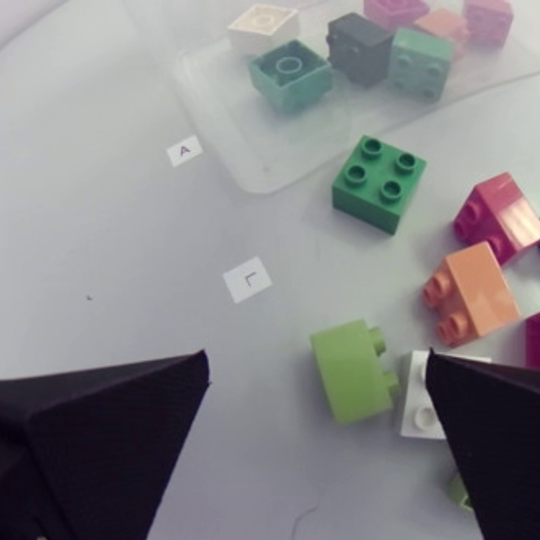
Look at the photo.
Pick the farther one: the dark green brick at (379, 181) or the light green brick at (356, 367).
dark green brick

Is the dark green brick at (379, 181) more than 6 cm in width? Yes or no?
No

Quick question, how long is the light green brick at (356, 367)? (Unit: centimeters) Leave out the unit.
3.1

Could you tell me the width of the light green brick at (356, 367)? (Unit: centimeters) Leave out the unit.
2.0

